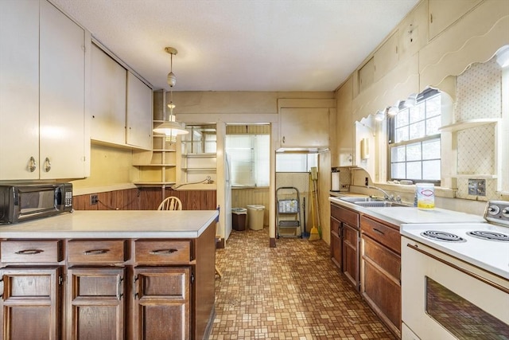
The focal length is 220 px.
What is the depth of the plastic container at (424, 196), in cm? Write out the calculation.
Endpoints: (425, 182), (425, 209)
Actual span ~ 21.2 cm
Span in pixels = 209 - 182 = 27 px
Distance from the camera = focal length * actual span / span in pixels = 220 * 21.2 / 27 = 172.7 cm
